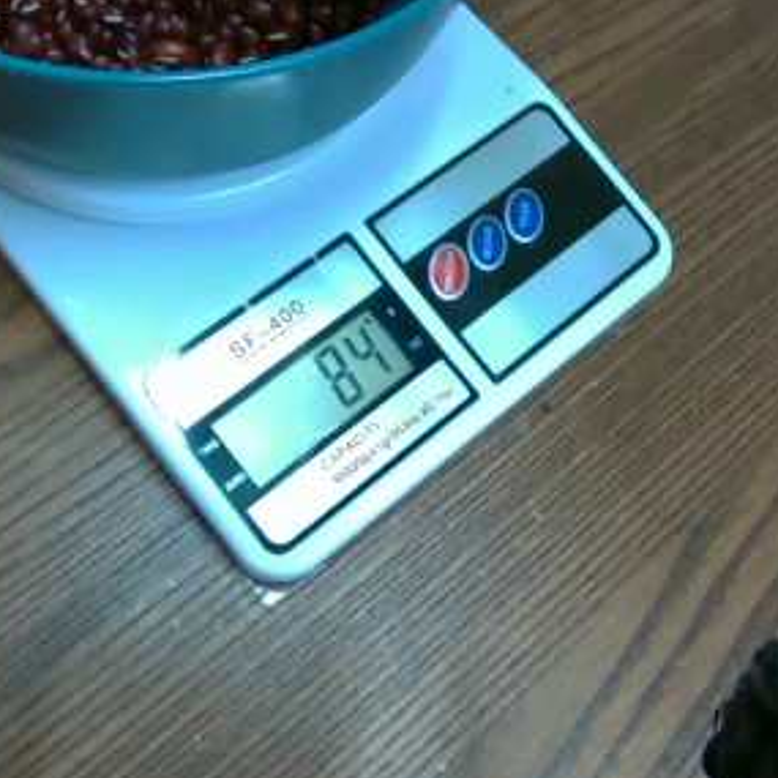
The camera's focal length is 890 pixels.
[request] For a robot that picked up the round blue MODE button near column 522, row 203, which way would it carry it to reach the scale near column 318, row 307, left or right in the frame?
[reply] Left
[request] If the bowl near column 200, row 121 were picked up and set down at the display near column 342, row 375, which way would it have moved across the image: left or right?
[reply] Right
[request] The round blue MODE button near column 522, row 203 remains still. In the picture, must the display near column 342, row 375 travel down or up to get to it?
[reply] Up
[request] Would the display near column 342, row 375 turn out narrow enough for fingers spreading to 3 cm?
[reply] Yes
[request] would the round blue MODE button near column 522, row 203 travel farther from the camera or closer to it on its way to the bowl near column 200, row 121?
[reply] Closer
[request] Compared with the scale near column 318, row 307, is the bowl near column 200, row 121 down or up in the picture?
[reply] Up
